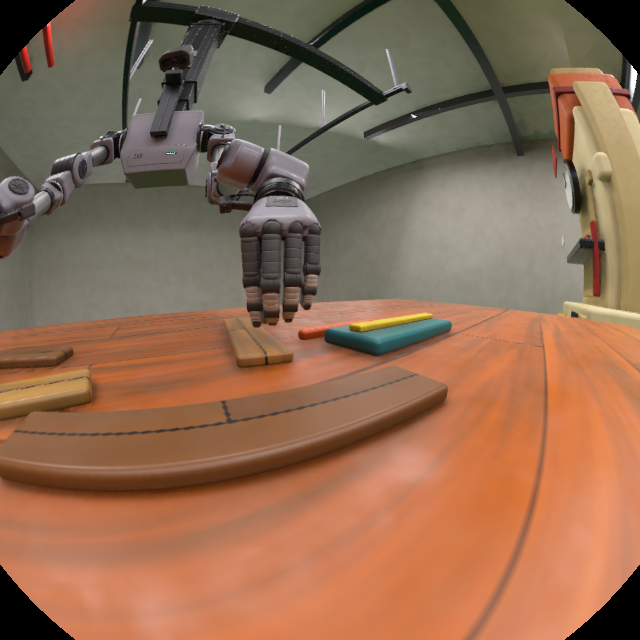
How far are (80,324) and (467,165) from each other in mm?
6525

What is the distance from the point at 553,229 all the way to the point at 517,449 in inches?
221.10

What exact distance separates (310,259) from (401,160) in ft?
22.540

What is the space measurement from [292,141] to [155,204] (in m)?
4.644

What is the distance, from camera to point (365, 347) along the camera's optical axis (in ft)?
0.747

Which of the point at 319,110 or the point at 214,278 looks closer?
the point at 319,110

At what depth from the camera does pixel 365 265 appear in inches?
273.10

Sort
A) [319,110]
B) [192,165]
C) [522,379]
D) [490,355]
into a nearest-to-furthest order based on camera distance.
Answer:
[522,379]
[490,355]
[192,165]
[319,110]

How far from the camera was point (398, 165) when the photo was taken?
217.89 inches

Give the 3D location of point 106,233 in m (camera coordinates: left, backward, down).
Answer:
(6.307, -4.876, -2.555)

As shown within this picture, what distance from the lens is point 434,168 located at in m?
4.762

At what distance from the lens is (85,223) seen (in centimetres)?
433.7

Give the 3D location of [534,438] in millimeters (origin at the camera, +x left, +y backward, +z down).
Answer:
(-104, -74, 57)

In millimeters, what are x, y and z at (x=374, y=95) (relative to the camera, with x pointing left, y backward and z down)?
(-410, -1237, -1687)

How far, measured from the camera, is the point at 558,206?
106.99 inches

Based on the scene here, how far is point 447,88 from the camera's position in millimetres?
2269

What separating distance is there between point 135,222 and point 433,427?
8306 millimetres

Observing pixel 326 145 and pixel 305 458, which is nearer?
pixel 305 458

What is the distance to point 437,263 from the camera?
5.188 m

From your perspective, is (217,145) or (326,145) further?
(326,145)

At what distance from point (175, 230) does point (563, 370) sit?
829.4 centimetres

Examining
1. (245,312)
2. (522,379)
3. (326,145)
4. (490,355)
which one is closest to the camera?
(522,379)

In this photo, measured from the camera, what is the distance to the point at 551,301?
10.467 feet
